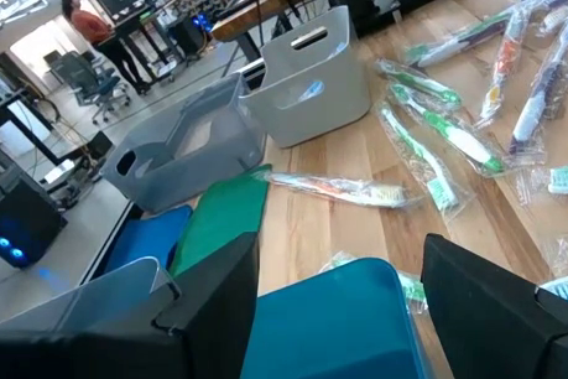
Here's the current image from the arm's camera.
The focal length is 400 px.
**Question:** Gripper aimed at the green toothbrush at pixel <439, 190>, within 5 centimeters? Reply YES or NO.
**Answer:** NO

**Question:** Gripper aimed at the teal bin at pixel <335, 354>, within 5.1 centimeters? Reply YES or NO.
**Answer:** NO

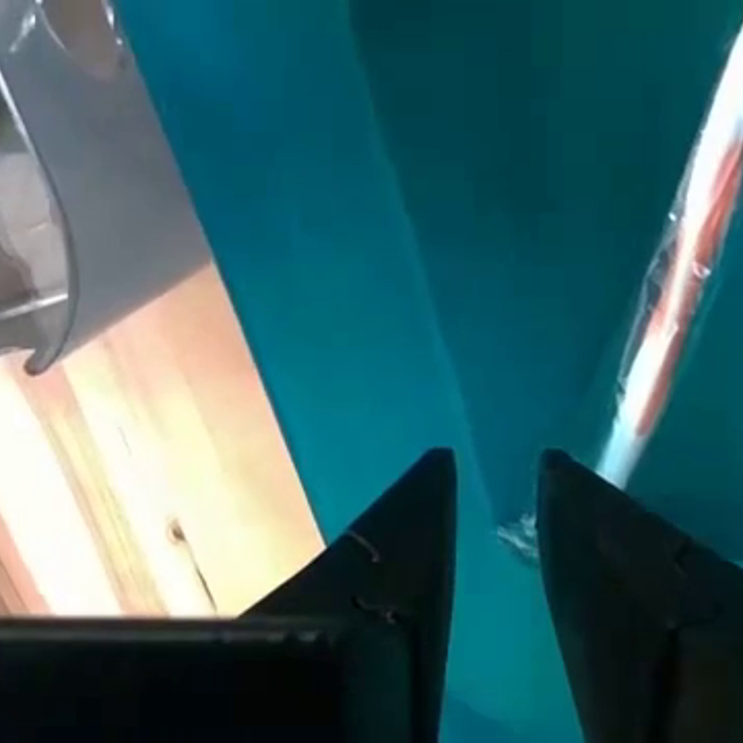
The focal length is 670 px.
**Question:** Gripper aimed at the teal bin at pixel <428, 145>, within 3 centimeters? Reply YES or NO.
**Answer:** NO

